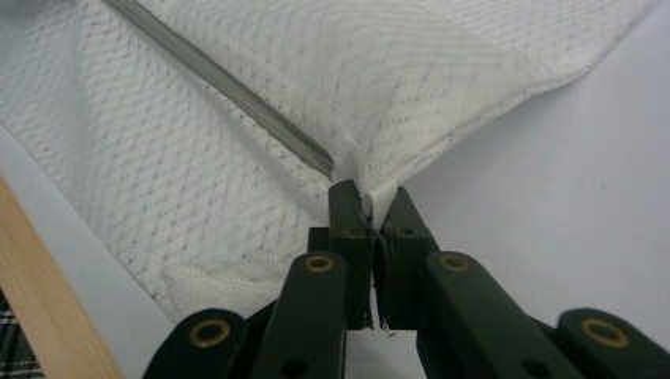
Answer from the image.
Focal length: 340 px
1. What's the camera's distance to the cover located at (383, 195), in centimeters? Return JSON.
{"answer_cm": 8.9}
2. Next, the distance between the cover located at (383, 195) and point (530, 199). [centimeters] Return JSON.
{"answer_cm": 8.6}
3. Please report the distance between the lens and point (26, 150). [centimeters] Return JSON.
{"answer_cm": 17.5}
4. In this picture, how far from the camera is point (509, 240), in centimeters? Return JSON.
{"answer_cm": 13.5}
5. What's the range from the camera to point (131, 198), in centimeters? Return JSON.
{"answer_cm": 14.6}
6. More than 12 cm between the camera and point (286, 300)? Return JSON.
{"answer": false}
